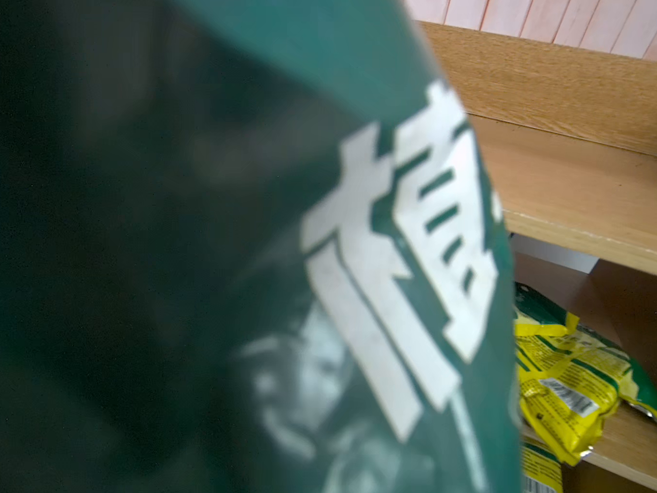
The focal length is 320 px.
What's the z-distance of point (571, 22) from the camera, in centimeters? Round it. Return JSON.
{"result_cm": 53}
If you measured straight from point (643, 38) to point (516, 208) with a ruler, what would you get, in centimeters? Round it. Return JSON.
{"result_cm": 67}
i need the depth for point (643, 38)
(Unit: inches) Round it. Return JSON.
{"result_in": 22}
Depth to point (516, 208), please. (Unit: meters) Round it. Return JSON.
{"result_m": 0.18}
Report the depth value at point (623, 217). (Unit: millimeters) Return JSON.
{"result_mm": 187}
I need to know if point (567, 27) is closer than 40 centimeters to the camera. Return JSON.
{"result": false}
